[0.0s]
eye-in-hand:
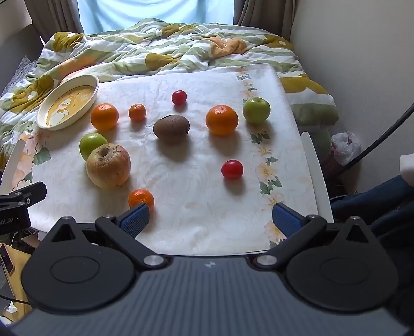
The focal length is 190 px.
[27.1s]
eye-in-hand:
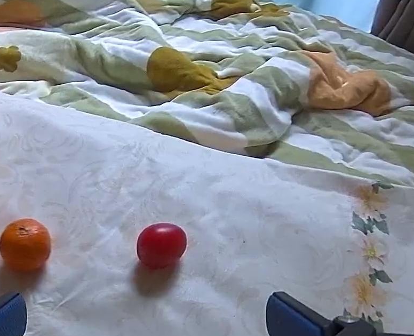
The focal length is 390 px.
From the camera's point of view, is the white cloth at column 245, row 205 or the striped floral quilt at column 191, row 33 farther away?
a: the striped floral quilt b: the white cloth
a
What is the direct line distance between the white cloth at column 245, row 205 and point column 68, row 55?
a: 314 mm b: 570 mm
b
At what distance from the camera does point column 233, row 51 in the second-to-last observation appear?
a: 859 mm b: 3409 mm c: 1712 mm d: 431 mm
a
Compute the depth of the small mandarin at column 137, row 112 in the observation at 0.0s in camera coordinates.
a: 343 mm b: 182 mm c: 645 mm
a
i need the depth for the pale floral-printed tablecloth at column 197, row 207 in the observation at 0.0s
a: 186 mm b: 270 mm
b
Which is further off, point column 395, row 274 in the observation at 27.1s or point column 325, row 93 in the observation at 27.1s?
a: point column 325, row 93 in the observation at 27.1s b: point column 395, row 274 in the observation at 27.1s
a
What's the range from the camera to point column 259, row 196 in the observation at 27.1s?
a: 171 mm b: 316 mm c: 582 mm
b
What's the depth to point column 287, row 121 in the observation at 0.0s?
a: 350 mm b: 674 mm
a
